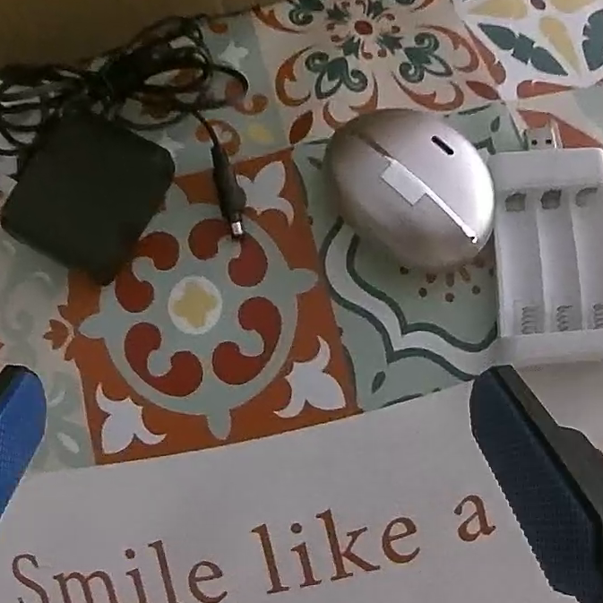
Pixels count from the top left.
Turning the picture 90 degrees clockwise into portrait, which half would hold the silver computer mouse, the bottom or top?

bottom

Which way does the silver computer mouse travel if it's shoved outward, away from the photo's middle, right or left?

right

